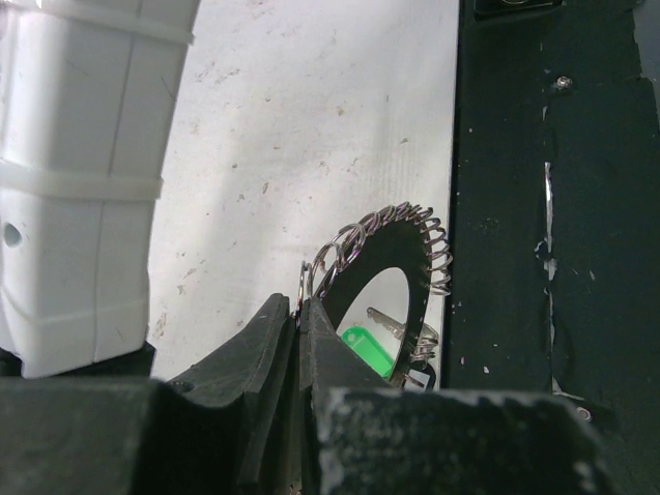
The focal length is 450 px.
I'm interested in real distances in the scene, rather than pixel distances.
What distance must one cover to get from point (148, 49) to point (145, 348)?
0.11m

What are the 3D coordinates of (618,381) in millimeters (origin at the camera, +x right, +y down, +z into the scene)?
(165, 77, 261)

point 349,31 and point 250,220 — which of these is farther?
point 349,31

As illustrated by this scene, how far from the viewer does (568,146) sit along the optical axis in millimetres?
329

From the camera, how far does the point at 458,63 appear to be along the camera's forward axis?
0.39 meters

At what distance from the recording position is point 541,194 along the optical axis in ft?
1.05

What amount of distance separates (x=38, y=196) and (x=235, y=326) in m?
0.23

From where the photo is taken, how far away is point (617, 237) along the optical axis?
29.4 centimetres

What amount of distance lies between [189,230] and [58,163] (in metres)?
0.27

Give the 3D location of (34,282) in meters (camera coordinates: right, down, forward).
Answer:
(-0.093, 0.011, 0.137)

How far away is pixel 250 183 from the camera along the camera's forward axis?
0.40 m

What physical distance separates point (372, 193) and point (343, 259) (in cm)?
20.9

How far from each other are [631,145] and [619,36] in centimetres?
10.2

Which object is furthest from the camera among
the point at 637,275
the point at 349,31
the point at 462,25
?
the point at 349,31

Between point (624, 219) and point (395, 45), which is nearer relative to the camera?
point (624, 219)

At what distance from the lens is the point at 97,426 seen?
31 mm

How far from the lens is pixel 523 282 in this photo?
29.9 centimetres

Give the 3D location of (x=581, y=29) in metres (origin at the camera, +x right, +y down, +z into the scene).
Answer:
(0.202, -0.175, 0.367)

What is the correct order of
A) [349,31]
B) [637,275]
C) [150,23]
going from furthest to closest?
[349,31], [637,275], [150,23]

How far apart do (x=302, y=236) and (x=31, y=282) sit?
0.783 ft

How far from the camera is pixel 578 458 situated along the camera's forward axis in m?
0.03

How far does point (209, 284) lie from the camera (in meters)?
0.37

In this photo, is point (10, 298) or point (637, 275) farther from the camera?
point (637, 275)
